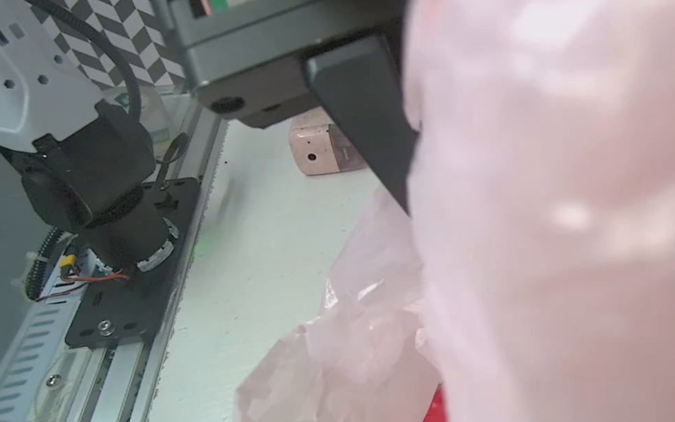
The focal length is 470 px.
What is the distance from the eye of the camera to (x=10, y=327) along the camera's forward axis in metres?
0.512

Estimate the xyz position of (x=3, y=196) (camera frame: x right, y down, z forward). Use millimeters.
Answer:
(-356, -11, 659)

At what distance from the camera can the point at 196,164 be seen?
629 mm

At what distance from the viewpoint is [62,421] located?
43.0 cm

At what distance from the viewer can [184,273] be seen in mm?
511

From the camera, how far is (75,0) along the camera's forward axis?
2.313 ft

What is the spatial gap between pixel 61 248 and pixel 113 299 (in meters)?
0.107

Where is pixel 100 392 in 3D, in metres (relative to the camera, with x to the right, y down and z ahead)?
(-0.185, 0.144, 0.450)

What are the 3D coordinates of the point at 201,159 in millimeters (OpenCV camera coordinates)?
(-151, -55, 637)

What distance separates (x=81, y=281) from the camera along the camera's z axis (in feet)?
1.737

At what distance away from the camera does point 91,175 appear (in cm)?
44.0

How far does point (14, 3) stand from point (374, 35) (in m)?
0.368

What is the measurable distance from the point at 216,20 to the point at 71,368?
1.401 ft

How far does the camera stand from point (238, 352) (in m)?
0.436

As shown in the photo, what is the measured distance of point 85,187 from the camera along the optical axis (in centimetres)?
44.0
